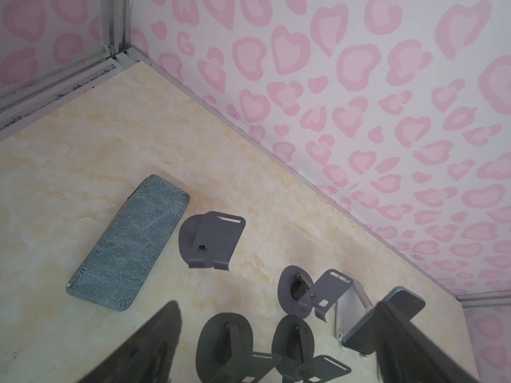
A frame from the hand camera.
**How far ahead of your fingertips is the grey block located at (x=106, y=282), counting only the way the gripper faces (m)? A rough figure will do.**
In the gripper's forward direction, the gap from the tips to the grey block located at (x=106, y=282) measures 0.11 metres.

**Sideways, where's the grey block located at (x=106, y=282) compared to the fingertips (m)? A rough figure will do.**
For the fingers to line up with the grey block located at (x=106, y=282), the hand should shift 0.19 metres left.

